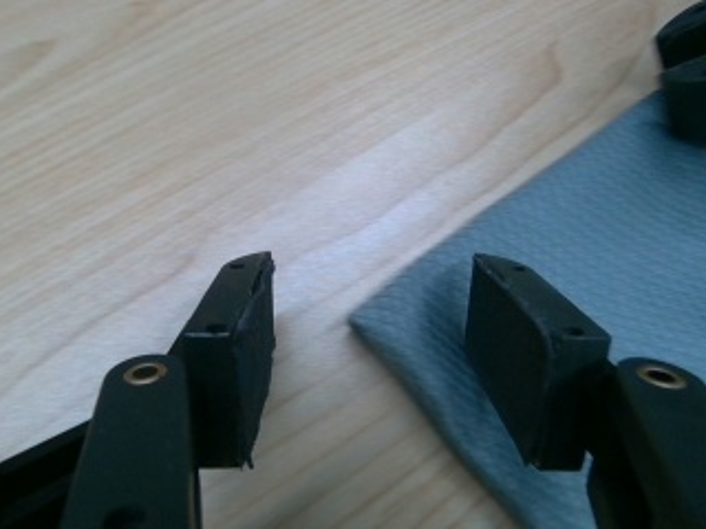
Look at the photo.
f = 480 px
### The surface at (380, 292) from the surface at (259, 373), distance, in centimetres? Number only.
4.3

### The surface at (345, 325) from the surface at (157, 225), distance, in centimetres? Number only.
5.5

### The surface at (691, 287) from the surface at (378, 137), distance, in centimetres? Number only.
8.9

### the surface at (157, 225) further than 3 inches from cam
yes

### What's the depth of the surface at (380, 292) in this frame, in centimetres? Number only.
11.6

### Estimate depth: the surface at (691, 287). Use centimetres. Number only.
12.4

